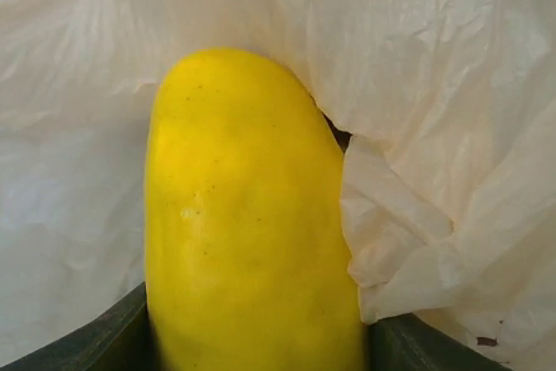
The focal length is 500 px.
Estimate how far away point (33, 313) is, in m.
0.16
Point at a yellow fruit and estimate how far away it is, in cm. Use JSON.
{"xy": [252, 265], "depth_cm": 10.8}
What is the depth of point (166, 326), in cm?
11.3
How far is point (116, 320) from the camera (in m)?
0.11
